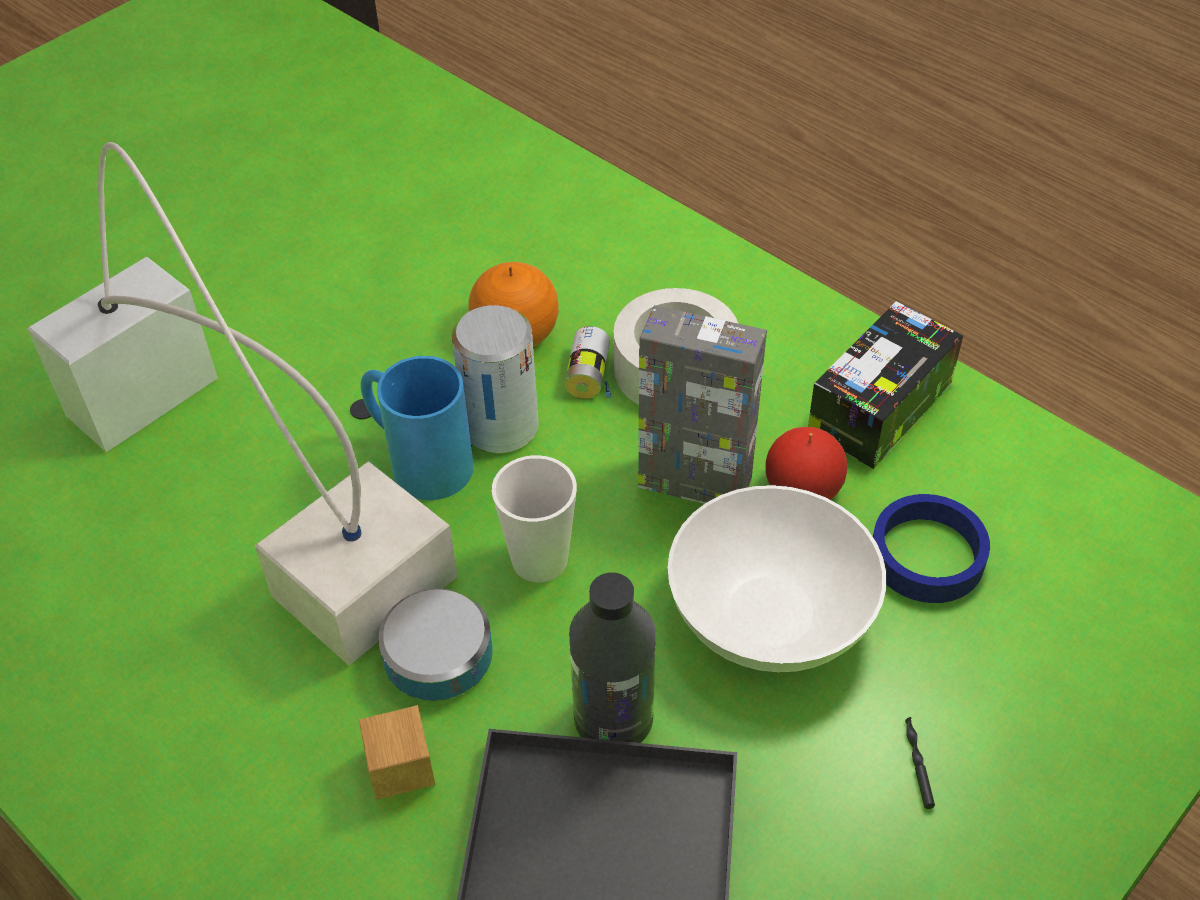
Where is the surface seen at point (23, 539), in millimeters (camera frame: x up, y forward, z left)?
(-75, 1199, 481)

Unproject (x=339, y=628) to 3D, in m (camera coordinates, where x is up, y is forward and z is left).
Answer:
(-0.133, 1.073, 0.195)

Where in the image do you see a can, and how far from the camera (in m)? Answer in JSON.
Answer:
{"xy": [497, 377], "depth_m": 1.175}

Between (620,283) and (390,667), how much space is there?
1.588ft

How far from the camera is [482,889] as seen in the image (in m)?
0.99

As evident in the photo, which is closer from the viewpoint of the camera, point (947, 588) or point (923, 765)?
point (923, 765)

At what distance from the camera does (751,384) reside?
1.09m

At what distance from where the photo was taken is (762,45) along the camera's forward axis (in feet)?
9.16

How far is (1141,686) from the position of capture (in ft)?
3.58

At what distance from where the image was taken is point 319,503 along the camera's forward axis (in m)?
1.13

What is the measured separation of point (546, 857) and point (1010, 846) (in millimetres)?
326

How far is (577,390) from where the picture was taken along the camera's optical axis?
1.28 meters

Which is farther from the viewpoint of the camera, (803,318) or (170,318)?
(803,318)

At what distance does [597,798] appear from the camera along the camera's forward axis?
1036 mm

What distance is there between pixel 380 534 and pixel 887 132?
1.77 m

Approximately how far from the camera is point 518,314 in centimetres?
119.0

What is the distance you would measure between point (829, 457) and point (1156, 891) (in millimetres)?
854

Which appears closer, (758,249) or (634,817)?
(634,817)
